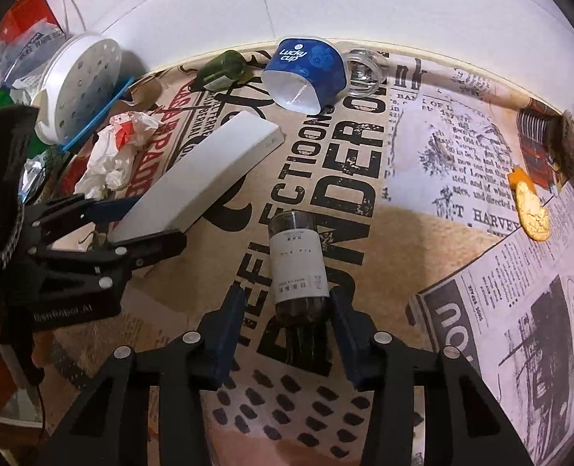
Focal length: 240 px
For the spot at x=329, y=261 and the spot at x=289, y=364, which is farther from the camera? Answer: spot at x=329, y=261
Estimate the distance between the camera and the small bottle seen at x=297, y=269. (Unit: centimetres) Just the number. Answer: 10.6
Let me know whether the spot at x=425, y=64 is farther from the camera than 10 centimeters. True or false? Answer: True.
